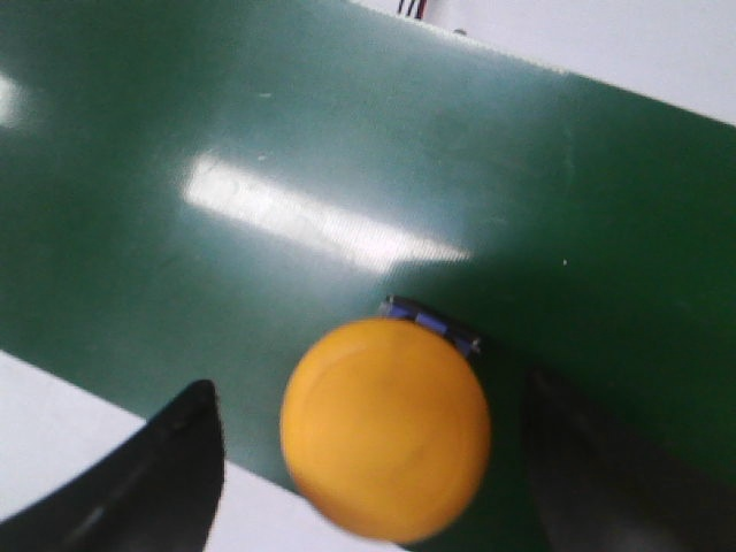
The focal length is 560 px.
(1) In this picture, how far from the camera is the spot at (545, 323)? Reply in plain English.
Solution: I'd say 16.9 cm.
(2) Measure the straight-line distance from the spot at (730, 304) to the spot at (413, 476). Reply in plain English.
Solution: 11.5 cm or so.
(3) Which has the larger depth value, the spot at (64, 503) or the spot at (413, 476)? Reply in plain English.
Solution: The spot at (413, 476) lies farther out.
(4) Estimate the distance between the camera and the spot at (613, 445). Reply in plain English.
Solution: I'd say 8.4 cm.
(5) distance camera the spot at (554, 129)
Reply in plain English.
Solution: The depth is 17.1 cm.
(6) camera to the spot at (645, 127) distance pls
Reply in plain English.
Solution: The depth is 16.7 cm.
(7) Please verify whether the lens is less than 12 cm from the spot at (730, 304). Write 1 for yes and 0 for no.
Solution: 0
